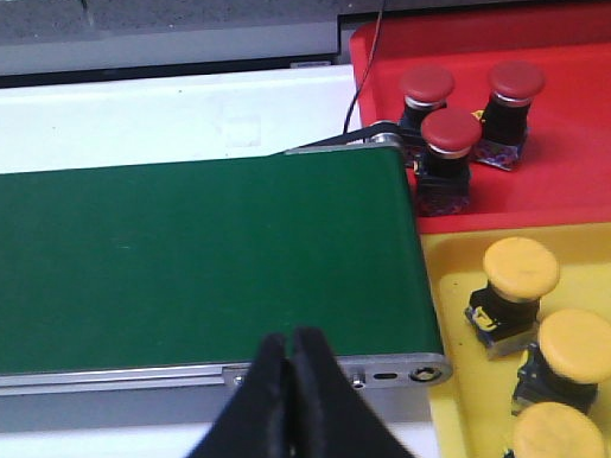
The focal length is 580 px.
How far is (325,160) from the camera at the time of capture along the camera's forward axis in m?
0.380

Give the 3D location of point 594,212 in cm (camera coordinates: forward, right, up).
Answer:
(38.7, 18.7, 1.1)

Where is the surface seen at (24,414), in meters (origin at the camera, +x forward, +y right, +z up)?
(0.356, -0.172, -0.113)

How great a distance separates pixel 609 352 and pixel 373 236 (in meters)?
0.129

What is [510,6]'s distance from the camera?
52.3 centimetres

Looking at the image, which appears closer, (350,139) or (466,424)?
(466,424)

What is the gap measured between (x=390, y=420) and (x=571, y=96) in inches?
12.88

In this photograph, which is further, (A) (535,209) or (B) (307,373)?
(A) (535,209)

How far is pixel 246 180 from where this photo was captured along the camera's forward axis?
0.373 metres

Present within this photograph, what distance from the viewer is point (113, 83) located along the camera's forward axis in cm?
56.6

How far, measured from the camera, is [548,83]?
1.702 ft

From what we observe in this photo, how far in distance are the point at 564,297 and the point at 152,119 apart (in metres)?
0.367

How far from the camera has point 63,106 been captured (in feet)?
1.799

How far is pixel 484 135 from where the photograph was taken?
1.449 ft

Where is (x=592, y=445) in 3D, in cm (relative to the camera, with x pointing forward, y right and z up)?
(25.3, 12.0, -9.1)

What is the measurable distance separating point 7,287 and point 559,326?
29.4 centimetres

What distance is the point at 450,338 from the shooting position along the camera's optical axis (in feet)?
1.211

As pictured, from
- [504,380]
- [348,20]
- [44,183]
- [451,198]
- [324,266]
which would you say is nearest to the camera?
[324,266]

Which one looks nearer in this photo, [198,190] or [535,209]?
[198,190]

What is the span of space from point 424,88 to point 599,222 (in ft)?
0.470

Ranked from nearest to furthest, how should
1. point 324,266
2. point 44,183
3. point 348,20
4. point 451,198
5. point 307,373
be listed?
point 307,373 < point 324,266 < point 44,183 < point 451,198 < point 348,20

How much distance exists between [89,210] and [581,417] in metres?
0.290

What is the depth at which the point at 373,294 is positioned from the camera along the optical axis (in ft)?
1.032
